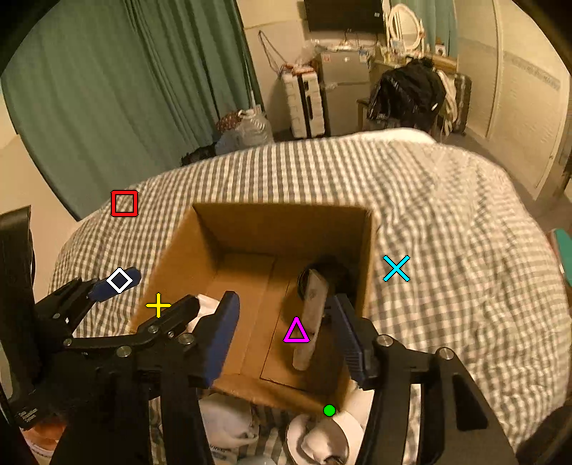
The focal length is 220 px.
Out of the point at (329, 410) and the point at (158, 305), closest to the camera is the point at (329, 410).
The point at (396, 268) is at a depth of 10.4 inches.
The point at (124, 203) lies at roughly 18.0 inches from the camera.
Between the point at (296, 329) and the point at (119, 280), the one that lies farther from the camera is the point at (296, 329).
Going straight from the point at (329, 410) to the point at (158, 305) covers 8.2 inches.
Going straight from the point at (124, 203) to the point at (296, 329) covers 20.4 inches.
